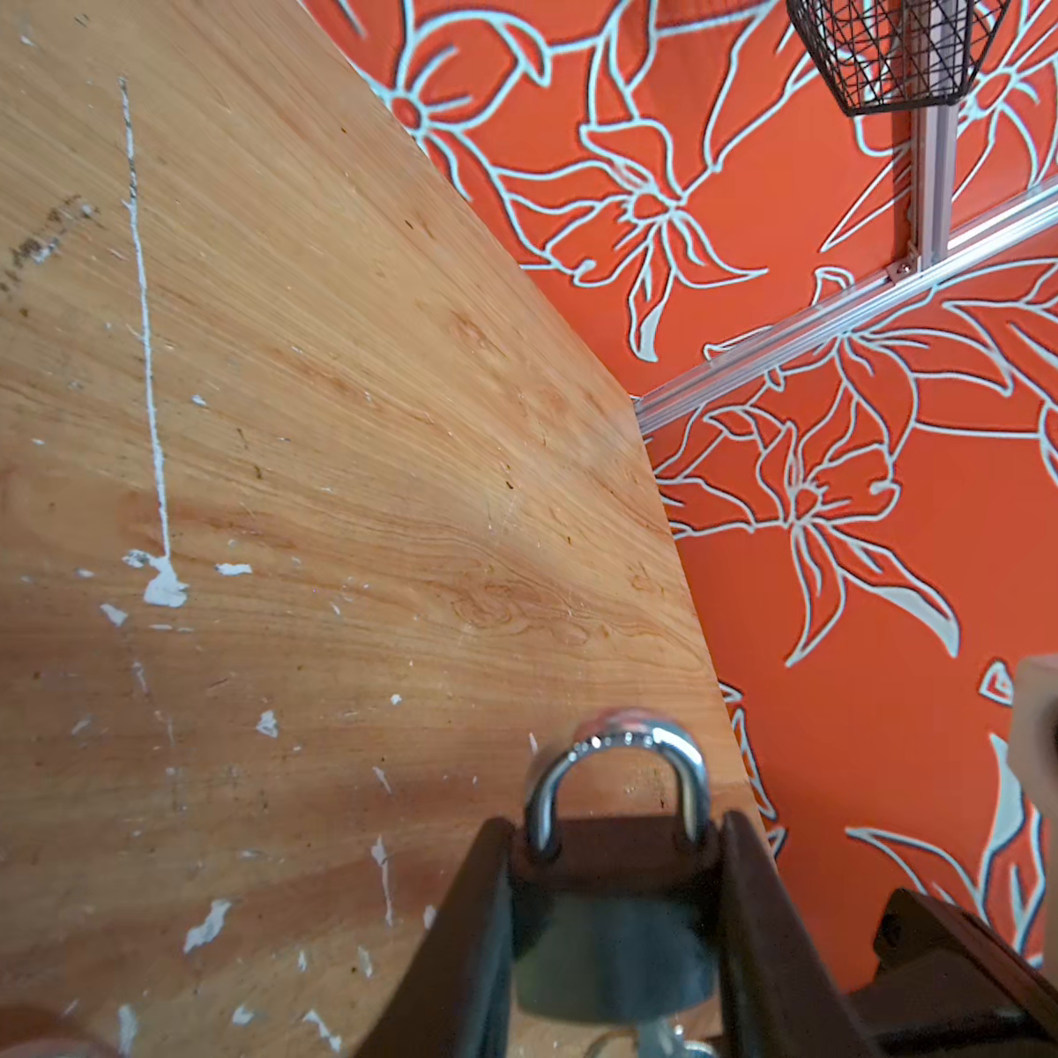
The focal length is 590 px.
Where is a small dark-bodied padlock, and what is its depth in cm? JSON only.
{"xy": [614, 883], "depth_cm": 7.8}
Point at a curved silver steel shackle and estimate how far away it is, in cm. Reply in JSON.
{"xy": [637, 729], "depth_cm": 7.8}
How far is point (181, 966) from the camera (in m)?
0.127
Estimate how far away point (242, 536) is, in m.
0.181
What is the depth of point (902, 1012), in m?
0.121
